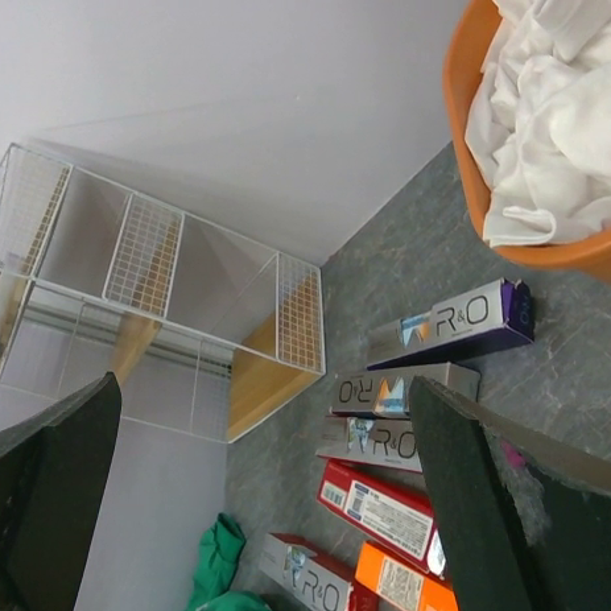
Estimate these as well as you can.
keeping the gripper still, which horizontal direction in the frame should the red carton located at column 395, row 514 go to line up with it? Left
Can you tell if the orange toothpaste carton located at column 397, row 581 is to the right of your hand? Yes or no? Yes
